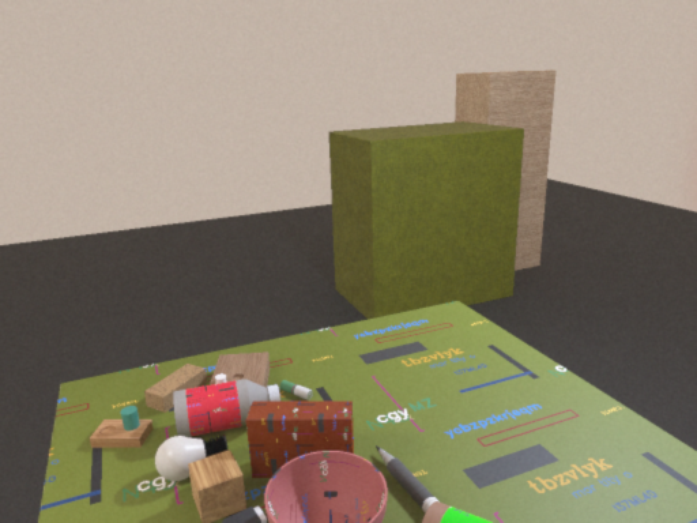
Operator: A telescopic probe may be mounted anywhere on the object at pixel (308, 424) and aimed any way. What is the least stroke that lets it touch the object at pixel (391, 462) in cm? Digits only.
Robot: 3
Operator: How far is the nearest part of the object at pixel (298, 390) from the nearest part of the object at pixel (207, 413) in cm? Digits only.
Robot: 4
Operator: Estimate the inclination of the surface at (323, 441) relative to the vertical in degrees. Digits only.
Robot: 0
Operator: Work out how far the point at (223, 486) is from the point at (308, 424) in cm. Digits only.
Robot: 11
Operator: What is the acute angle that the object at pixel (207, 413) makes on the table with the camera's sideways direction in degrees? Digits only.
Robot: 16
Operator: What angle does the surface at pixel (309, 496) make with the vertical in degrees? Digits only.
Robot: 43
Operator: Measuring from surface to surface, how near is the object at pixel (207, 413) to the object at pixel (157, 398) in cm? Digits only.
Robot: 3
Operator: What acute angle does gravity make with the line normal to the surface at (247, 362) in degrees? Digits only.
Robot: 0
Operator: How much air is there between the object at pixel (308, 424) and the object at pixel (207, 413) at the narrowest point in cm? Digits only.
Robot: 5
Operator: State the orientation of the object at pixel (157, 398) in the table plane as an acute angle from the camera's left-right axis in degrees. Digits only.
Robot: 62
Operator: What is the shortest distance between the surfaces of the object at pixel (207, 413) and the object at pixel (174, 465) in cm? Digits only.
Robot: 3
